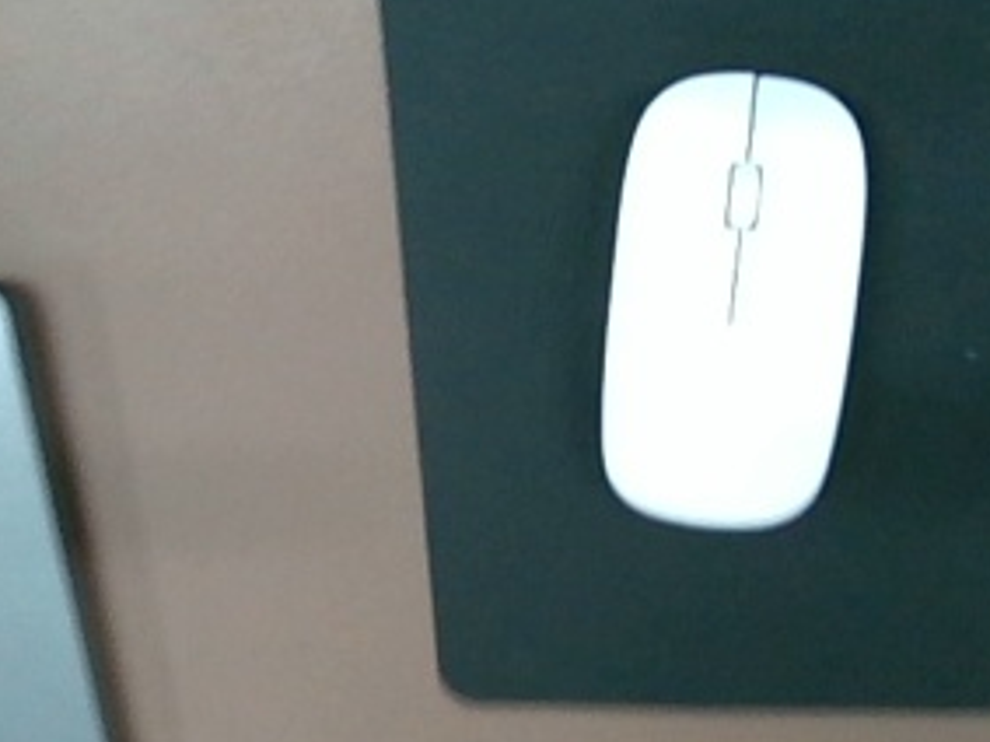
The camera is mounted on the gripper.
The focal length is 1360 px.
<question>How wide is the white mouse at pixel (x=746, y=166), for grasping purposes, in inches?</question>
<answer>To fit around the white mouse at pixel (x=746, y=166), the fingers should spread 2.2 in.</answer>
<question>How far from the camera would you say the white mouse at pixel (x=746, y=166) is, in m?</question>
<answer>The white mouse at pixel (x=746, y=166) lies at roughly 0.309 m from the camera.</answer>
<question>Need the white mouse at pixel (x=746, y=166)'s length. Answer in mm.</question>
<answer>Measured along its longest side, the white mouse at pixel (x=746, y=166) is about 111 mm.</answer>
